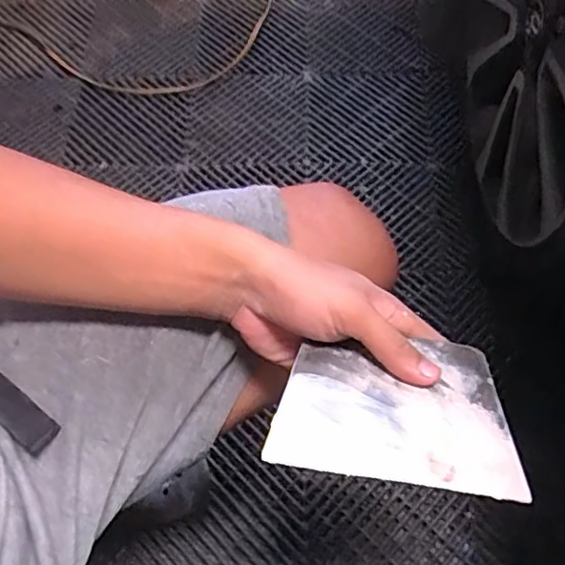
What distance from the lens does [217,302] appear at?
391mm

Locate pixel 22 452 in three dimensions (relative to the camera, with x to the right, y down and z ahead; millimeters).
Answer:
(-182, 120, 435)

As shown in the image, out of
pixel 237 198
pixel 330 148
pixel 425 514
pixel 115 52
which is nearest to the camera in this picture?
pixel 237 198

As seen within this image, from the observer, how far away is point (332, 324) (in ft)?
1.158

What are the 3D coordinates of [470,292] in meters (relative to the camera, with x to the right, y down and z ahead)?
(0.275, 0.015, 0.862)

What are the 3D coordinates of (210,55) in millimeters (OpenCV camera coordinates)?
(-132, -421, 1141)

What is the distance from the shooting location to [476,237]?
853 mm

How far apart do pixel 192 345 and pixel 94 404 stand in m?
0.080

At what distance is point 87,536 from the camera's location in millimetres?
467

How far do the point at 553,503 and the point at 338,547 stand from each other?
27.0 cm

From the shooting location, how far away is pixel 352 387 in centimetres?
35.4

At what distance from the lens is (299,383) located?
0.351 metres

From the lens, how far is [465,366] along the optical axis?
0.376 m

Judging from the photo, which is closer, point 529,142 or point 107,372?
point 107,372

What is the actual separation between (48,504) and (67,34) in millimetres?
985

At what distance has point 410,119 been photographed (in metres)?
1.029

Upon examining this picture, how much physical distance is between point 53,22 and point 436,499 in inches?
42.55

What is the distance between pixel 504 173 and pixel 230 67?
22.08 inches

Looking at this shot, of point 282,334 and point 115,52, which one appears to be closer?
point 282,334

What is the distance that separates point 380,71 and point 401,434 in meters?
0.894

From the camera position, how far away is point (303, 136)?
40.33 inches

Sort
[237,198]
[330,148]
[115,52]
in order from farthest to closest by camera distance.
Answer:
[115,52] → [330,148] → [237,198]

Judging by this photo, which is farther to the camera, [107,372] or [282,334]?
[107,372]
